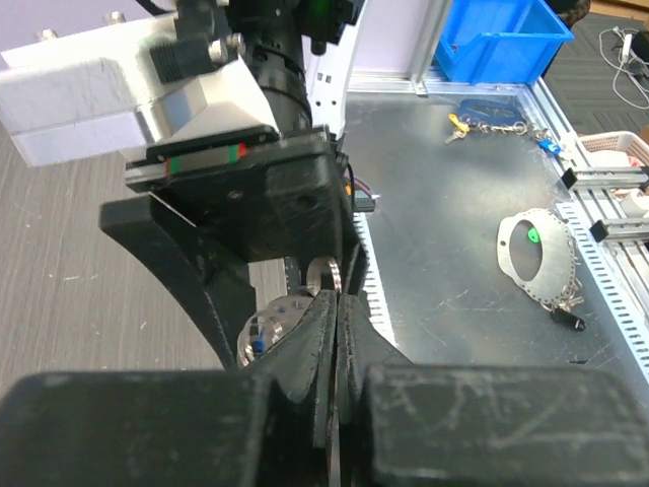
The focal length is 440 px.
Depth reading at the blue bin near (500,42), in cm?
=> 81.0 centimetres or so.
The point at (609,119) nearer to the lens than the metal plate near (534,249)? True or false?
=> false
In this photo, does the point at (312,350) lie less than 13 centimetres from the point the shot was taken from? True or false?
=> true
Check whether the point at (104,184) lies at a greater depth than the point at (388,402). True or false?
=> true
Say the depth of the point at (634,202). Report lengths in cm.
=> I'd say 74.1 centimetres.
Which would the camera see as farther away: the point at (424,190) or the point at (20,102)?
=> The point at (424,190) is the more distant one.
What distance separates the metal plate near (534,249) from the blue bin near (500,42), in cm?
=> Close to 41.4 centimetres.
